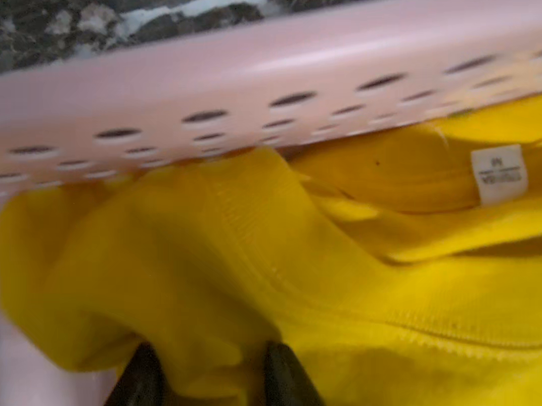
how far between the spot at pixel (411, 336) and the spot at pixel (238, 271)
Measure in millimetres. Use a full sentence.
Measured in 3D, the distance from the spot at pixel (411, 336) to the spot at pixel (238, 271) is 49 millimetres.
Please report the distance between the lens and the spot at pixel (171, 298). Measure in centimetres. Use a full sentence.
Relative to the camera, the spot at pixel (171, 298) sits at a depth of 8.2 centimetres.
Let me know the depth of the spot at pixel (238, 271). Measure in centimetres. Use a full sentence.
From the viewpoint of this photo, the spot at pixel (238, 271) is 8.3 centimetres away.
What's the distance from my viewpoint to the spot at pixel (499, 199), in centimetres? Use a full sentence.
The spot at pixel (499, 199) is at a depth of 11.1 centimetres.
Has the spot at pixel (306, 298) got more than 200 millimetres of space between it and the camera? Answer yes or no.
no
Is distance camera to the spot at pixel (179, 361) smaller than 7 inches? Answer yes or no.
yes
